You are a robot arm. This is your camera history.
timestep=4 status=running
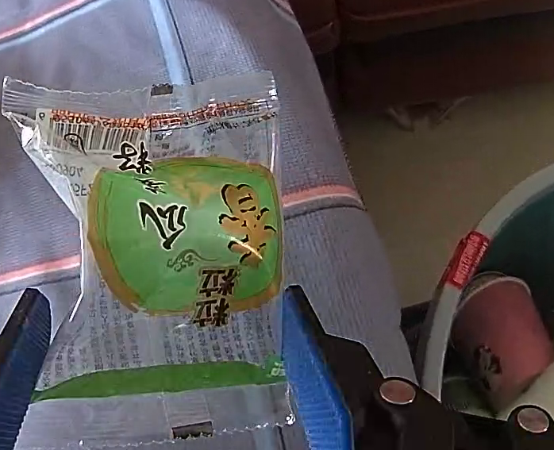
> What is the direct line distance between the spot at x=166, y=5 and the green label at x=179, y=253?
187 millimetres.
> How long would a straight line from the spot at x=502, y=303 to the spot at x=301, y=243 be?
204 millimetres.
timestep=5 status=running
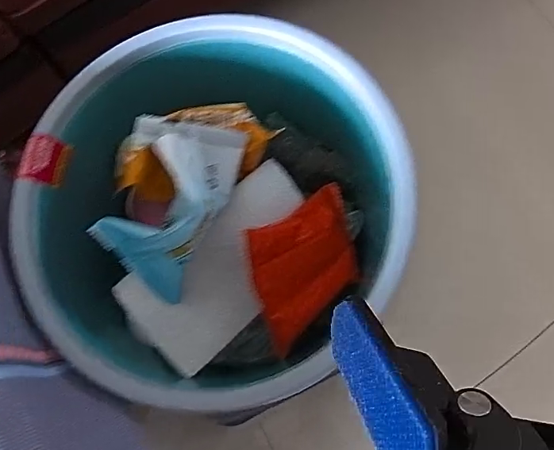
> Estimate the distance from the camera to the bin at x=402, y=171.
252 millimetres.
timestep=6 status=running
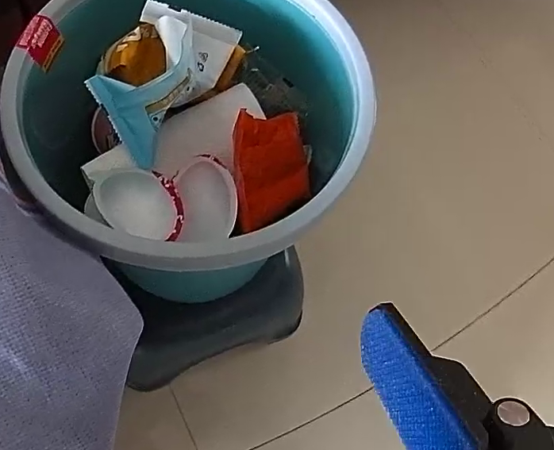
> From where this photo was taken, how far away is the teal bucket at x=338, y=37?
309 millimetres.
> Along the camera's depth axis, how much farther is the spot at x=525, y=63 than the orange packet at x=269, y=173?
609 millimetres.
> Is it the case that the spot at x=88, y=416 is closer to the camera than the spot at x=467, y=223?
Yes.
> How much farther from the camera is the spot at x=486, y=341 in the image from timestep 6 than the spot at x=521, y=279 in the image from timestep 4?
377 millimetres.
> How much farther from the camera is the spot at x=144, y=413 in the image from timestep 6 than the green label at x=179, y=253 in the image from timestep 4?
506 millimetres.
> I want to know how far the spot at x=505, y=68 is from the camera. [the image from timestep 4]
534 millimetres.
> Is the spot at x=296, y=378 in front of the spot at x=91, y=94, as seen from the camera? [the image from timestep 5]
Yes.
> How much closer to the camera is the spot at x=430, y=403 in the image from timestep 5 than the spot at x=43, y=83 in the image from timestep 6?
214 millimetres.
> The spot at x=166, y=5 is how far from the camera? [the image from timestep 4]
237 millimetres.
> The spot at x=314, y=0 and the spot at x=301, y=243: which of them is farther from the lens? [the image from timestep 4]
The spot at x=314, y=0.
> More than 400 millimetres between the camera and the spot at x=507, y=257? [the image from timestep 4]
No.
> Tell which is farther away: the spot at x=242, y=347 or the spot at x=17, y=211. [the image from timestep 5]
The spot at x=242, y=347.
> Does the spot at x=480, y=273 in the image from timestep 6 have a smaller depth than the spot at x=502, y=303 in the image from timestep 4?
No.
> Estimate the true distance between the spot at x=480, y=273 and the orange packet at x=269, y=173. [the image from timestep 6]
554 millimetres.
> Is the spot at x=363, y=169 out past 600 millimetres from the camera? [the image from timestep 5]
No.
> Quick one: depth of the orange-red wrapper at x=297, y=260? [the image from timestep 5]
294 millimetres.
